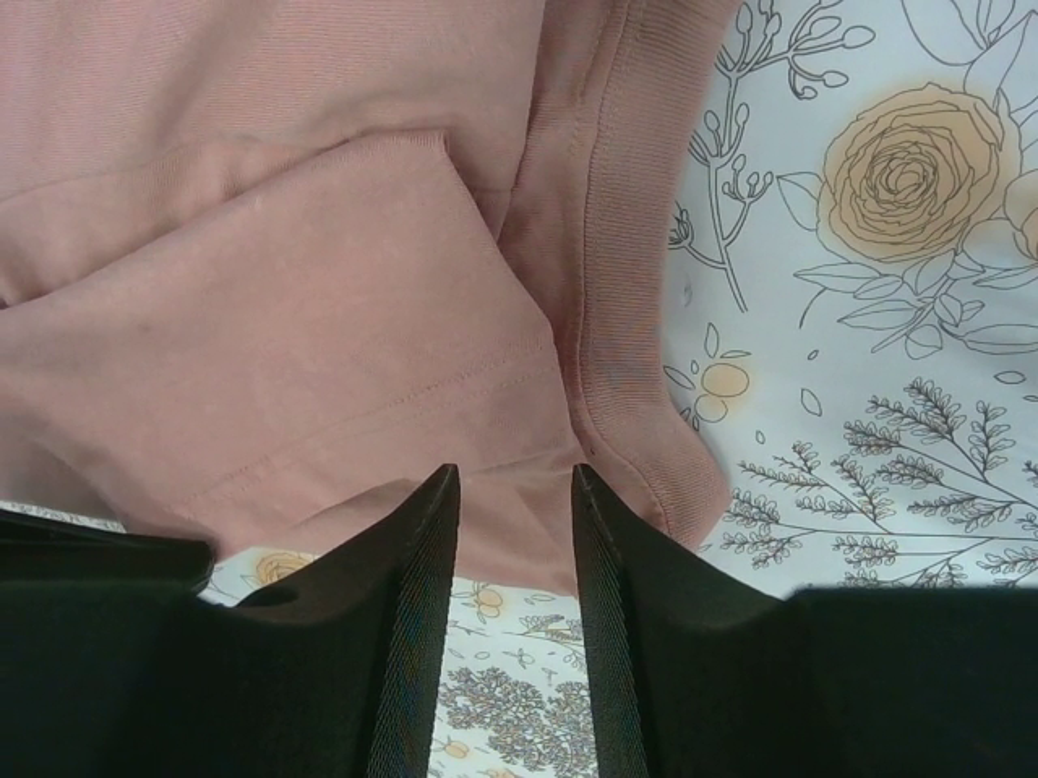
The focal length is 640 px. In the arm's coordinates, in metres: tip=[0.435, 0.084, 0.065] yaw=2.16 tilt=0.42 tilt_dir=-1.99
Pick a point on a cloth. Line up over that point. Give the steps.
Cloth: pixel (333, 250)
Spot straight below the gripper: (534, 429)
Error right in the image ~ -0.056 m
Error up in the image ~ 0.041 m
Image right, in the arm's axes = (cos(yaw), sin(yaw)) = (cos(2.16), sin(2.16)) = (-0.556, 0.831)
Image up, in the arm's axes = (-sin(yaw), cos(yaw)) = (-0.831, -0.556)
Move = error right * image right + error up * image up = -0.056 * (-0.556, 0.831) + 0.041 * (-0.831, -0.556) = (-0.003, -0.069) m
Target = tip + move = (0.435, 0.084) + (-0.003, -0.069) = (0.432, 0.015) m
Distance to move = sqrt((-0.003)**2 + (-0.069)**2) = 0.069 m
Lined up before moving (within 0.02 m)? 0.069 >= 0.02, so no
